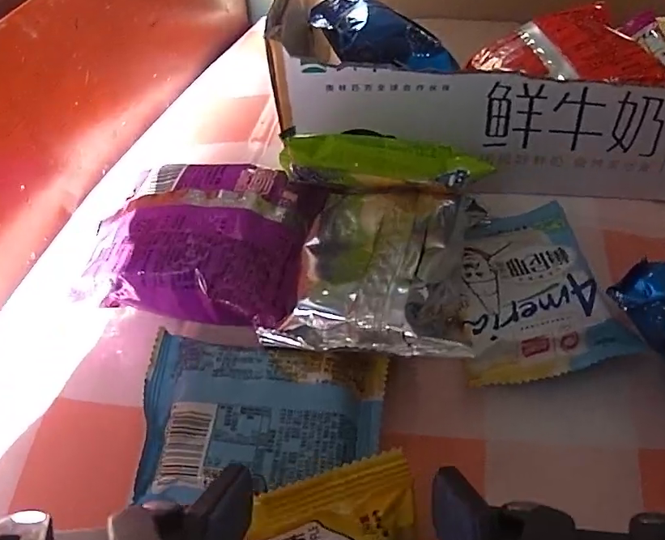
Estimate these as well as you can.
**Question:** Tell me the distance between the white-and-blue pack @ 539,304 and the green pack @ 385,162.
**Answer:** 77 millimetres

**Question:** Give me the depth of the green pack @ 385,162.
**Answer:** 210 millimetres

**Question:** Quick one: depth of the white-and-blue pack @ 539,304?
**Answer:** 216 millimetres

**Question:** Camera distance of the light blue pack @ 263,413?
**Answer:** 187 millimetres

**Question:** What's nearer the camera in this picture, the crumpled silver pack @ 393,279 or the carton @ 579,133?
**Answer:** The crumpled silver pack

